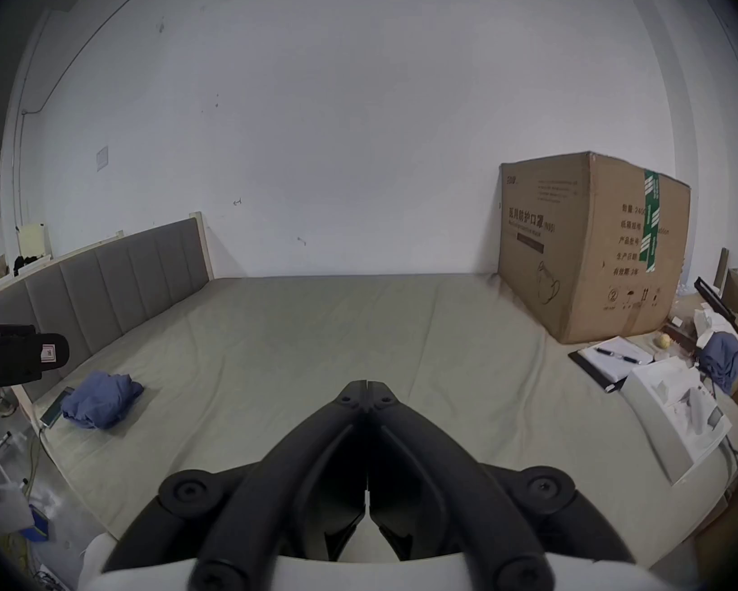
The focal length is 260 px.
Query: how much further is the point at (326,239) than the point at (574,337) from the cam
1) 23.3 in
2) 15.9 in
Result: 1
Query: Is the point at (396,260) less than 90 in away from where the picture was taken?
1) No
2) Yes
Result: 2
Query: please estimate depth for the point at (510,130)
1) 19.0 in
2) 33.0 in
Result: 2
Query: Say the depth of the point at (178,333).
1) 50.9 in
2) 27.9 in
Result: 2
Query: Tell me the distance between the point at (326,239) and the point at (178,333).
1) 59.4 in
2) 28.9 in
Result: 2
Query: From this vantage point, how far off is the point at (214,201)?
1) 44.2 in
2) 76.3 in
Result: 1
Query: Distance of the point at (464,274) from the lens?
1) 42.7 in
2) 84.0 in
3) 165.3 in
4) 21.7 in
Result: 1
